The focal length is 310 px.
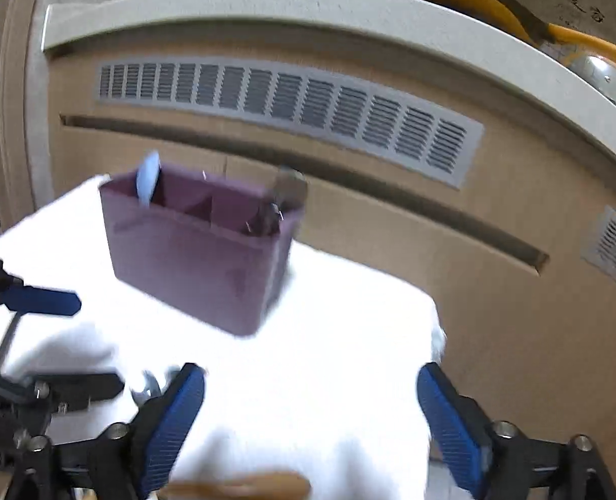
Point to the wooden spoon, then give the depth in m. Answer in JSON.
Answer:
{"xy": [263, 489], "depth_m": 0.155}

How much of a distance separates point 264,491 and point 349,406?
0.102m

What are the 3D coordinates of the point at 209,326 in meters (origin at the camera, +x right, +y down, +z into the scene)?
(-0.091, 0.069, 0.270)

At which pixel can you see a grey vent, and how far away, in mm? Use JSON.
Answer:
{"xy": [293, 105], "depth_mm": 335}

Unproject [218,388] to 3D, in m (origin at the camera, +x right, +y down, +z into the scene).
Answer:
(-0.071, 0.107, 0.219)

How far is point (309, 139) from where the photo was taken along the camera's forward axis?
1.146 feet

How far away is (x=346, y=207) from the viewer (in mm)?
376

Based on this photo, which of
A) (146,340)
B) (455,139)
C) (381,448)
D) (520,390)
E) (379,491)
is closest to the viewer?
(379,491)

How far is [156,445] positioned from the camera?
63 mm

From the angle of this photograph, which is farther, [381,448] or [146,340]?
[146,340]

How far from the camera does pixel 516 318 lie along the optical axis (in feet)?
1.169

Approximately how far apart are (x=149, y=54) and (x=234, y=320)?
399mm

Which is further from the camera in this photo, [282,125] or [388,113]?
[282,125]

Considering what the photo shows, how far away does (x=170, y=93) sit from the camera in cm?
36.9

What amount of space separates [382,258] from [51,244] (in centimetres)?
43.9

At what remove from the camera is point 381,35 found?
0.252m

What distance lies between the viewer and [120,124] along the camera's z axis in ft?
1.401

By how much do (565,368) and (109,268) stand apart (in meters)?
0.674

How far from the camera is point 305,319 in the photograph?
0.303 m
